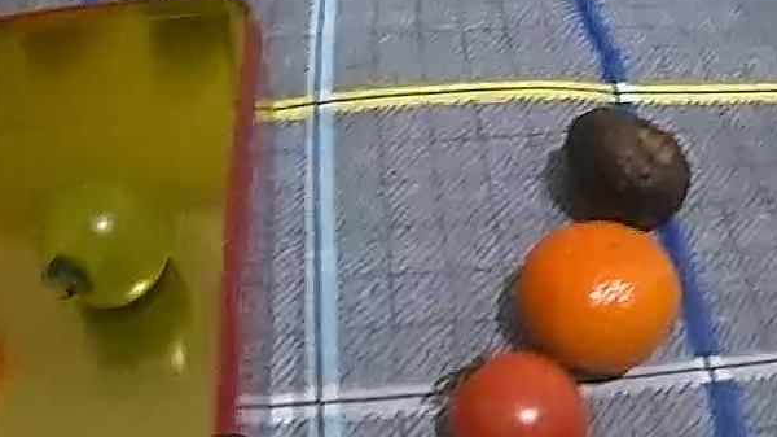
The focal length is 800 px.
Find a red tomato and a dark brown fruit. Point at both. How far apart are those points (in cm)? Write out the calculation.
Red tomato: pixel (518, 419), depth: about 17.0 cm
Dark brown fruit: pixel (628, 166), depth: about 21.6 cm
Gap across the image: about 6.7 cm
Depth gap = 21.6 - 17.0 = 4.6 cm
Straight-line distance = sqrt(gap across the image^2 + depth gap^2) = sqrt(6.7^2 + 4.6^2) = 8.1 cm
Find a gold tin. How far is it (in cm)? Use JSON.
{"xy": [201, 189], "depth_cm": 23.6}
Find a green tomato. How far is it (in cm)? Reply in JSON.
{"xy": [110, 244], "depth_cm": 18.7}
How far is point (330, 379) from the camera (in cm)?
20.1
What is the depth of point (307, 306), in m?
0.214
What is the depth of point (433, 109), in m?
0.264
